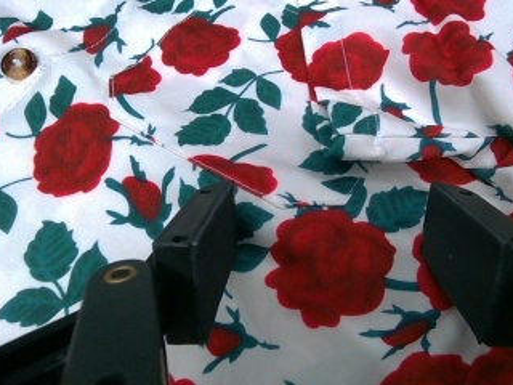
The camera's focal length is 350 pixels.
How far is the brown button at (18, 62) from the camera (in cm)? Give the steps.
Actual size ≈ 1.3 cm
Edges: (6, 75), (30, 51)
Size in the image = √((30 - 6)² + (75 - 51)²) = 34 px
Depth = focal length · actual size / size in the image = 350 · 1.3 / 34 = 13.4 cm
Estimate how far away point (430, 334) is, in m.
0.086
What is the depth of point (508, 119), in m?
0.105
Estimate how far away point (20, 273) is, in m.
0.098
